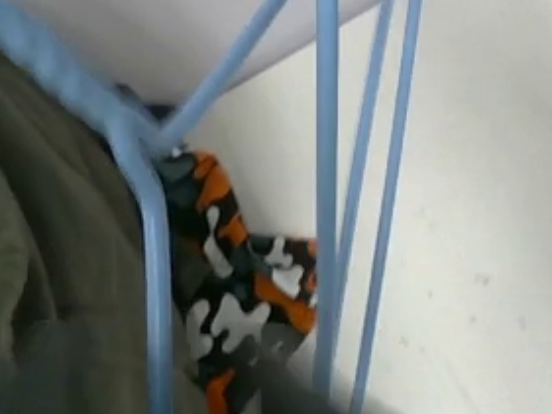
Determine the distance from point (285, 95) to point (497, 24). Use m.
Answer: 0.160 m
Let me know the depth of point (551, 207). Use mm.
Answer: 528 mm
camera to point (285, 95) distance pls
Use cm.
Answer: 63.4 cm
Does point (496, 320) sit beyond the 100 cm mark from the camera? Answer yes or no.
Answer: no
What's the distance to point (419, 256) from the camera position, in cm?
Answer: 54.8 cm
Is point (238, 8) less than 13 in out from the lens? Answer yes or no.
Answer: no
